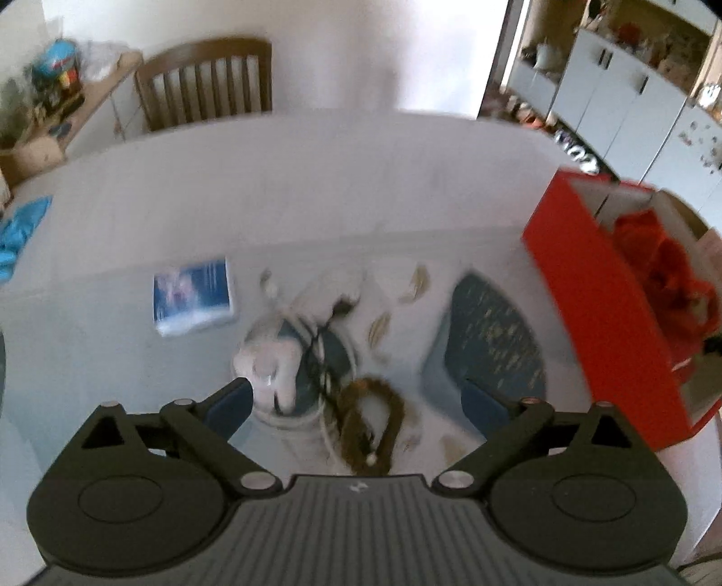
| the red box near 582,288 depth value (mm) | 273 |
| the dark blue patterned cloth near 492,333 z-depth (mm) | 301 |
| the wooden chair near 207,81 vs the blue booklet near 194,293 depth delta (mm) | 586 |
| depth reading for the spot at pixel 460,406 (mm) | 263 |
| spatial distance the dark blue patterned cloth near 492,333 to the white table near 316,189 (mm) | 255 |
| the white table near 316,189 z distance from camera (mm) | 387 |
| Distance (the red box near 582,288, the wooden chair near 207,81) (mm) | 1156 |
